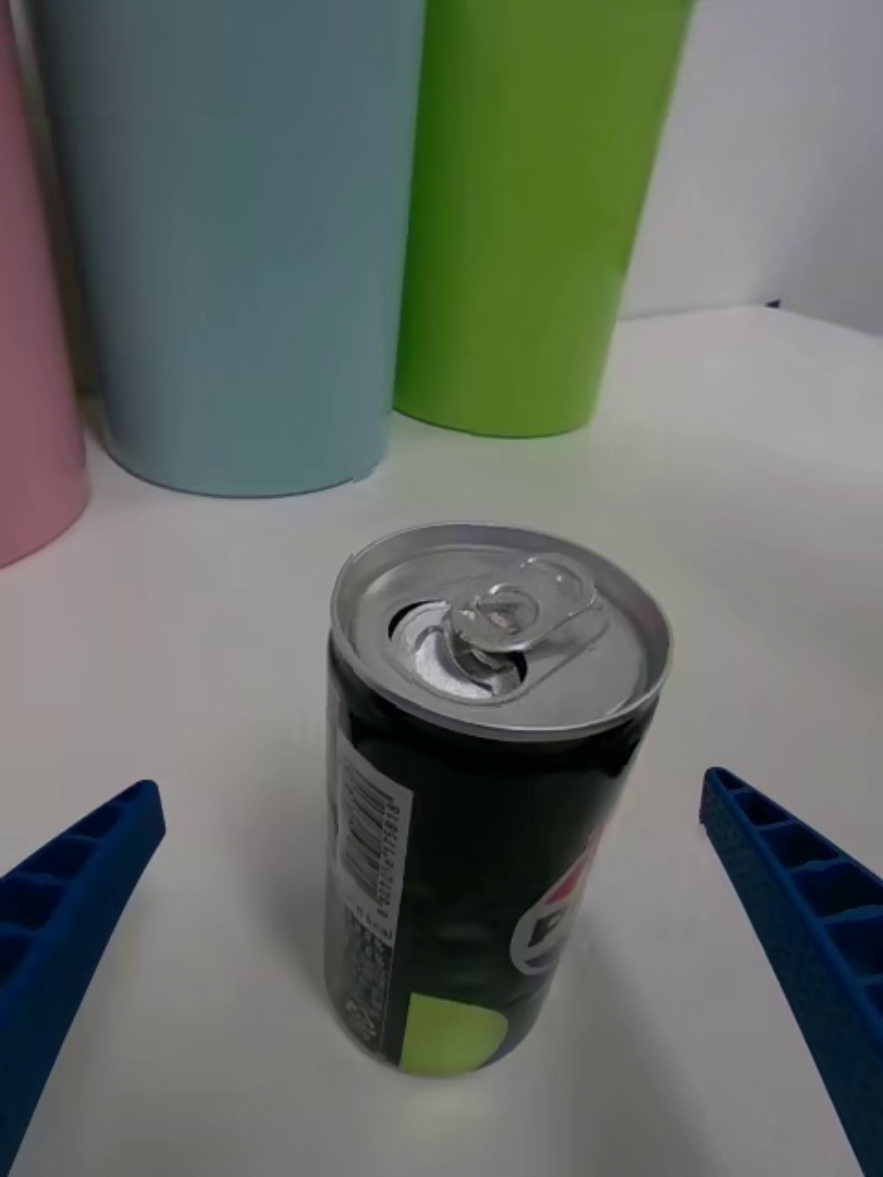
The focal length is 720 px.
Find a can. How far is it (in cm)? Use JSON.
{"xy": [482, 725], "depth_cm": 9.2}
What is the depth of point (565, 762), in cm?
9.6
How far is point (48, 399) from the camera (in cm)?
27.9
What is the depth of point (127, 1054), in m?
0.146
